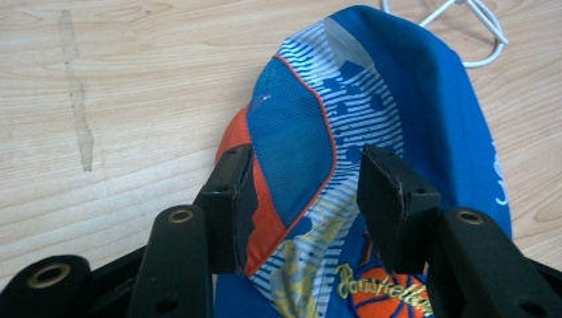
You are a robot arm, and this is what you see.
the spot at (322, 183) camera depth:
16.0 cm
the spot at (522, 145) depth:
25.0 cm
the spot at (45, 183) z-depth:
17.1 cm
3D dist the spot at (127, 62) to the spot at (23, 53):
7.0 cm
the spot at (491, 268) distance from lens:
5.3 cm
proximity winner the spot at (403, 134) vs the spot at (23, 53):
The spot at (403, 134)
